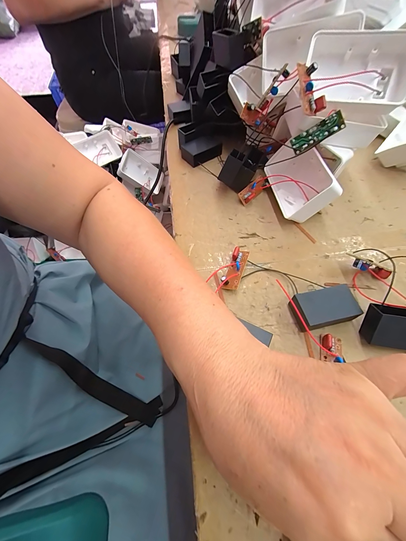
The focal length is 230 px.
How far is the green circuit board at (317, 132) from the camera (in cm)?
21.5
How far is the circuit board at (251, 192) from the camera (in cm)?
27.5
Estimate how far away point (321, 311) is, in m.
0.190
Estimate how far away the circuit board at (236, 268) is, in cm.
22.3
